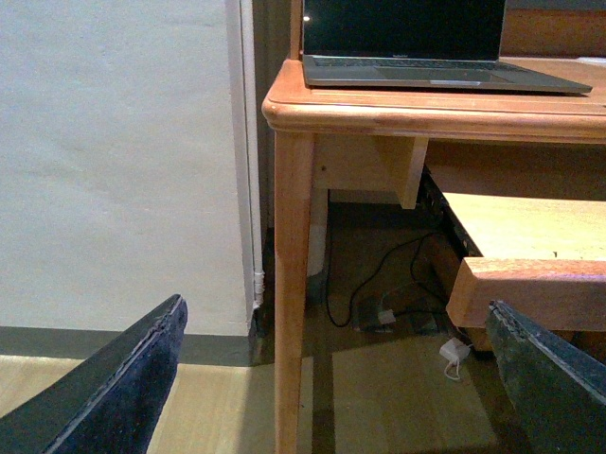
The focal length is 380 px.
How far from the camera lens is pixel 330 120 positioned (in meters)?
0.33

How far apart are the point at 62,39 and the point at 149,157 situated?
21.4 centimetres

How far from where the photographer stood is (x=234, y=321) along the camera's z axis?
89.6cm

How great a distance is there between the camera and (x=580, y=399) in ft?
0.23

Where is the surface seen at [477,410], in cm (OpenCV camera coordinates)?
(41.6, 42.4, 88.9)

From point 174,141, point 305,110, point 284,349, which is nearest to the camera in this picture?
point 305,110

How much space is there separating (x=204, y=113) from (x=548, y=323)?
583mm

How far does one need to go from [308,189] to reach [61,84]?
1.647 ft

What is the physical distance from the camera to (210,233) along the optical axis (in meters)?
0.77

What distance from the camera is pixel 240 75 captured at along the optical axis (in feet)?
2.11

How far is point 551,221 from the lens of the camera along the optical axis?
315mm

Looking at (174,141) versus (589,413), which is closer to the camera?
(589,413)

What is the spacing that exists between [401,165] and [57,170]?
24.80 inches

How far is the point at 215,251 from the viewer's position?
2.597 feet

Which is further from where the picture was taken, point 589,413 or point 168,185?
point 168,185

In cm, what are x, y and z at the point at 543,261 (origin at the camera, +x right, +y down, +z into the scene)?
(15.1, 1.8, 23.6)

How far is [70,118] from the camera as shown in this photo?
64.0 cm

